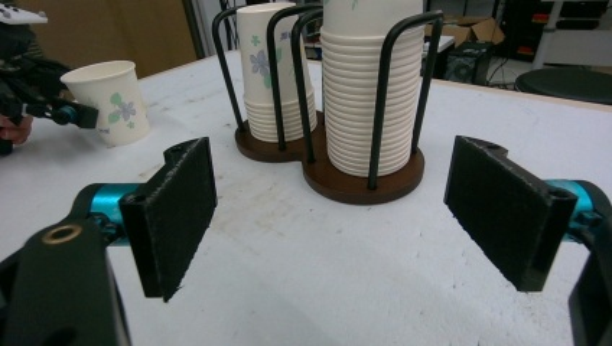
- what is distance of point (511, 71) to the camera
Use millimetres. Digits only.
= 1788
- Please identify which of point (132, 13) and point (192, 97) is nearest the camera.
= point (192, 97)
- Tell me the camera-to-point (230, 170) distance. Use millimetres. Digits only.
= 299
